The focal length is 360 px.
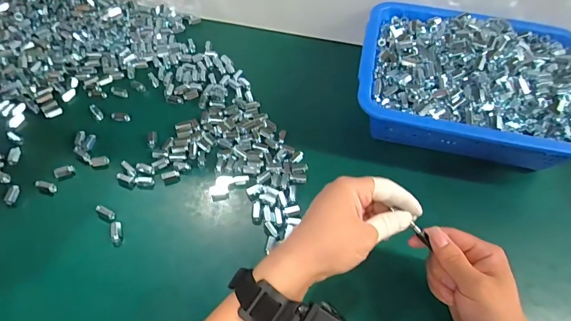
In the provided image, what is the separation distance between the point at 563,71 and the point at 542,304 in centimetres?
29.1

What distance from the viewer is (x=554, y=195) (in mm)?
471

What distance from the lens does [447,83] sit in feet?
1.50

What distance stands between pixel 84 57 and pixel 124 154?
0.693 ft

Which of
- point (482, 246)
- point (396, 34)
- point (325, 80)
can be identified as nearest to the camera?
point (482, 246)

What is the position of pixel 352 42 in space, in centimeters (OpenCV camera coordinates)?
(11.8, -20.7, 62.5)

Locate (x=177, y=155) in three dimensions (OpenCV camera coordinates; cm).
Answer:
(-14.5, -0.7, 49.4)

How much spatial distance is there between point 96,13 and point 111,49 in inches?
3.59

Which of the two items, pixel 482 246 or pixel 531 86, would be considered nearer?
pixel 482 246

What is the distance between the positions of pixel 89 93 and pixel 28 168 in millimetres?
137

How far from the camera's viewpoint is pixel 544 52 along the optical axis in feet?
1.63

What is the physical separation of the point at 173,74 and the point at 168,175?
0.611 feet

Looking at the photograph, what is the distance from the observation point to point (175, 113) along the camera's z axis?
53.4 centimetres

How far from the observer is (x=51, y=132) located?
1.688ft

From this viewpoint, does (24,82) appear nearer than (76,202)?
No

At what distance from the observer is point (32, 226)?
0.45 m

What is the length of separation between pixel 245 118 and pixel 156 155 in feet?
0.44

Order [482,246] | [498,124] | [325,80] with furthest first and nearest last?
[325,80]
[498,124]
[482,246]

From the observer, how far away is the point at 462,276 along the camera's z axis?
0.33m

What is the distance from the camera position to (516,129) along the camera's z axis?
1.401ft

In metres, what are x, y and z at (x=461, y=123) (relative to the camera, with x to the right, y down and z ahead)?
(0.206, -0.044, 0.420)

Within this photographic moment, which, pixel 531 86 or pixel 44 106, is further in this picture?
pixel 44 106

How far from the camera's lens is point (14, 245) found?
0.44m
